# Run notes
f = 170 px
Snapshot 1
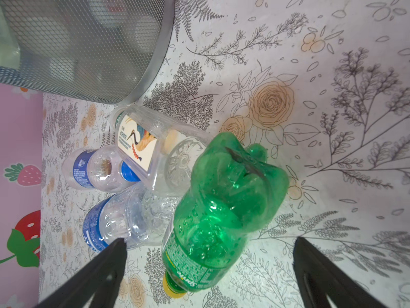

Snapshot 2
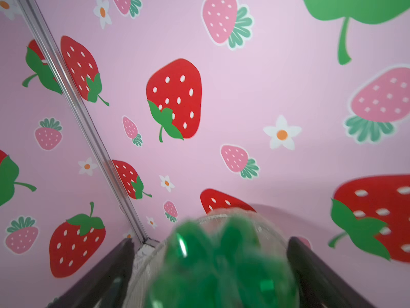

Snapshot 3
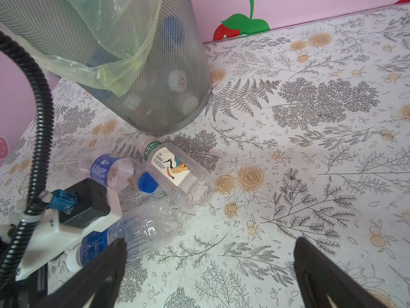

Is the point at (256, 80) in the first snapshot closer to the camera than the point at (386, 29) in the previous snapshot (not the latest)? yes
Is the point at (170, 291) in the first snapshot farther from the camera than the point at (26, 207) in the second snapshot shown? no
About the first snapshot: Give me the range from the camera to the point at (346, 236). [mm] 115 mm
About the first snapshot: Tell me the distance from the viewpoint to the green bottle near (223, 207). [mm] 98 mm
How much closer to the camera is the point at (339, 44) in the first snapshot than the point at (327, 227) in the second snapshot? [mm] 217 mm
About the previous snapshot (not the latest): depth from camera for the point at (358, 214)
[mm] 297 mm
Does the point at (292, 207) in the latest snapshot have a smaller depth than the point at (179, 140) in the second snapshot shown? yes
